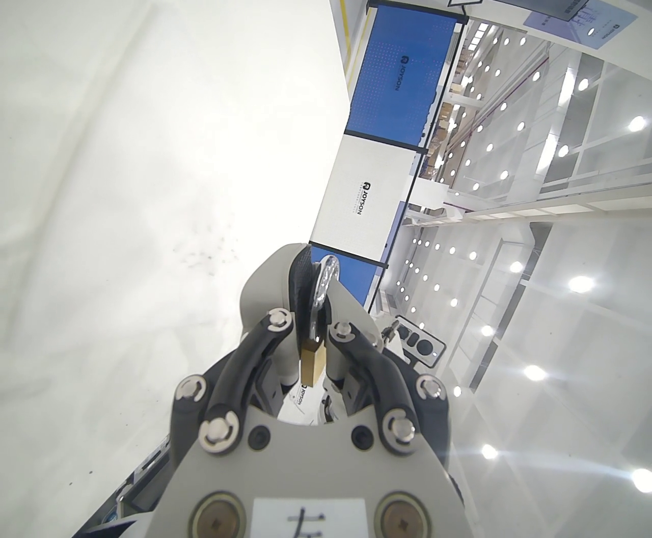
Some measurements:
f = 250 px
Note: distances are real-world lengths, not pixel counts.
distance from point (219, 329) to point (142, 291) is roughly 0.17 m
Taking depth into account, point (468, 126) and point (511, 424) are 10.93 m apart.
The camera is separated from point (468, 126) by 9.95 m.
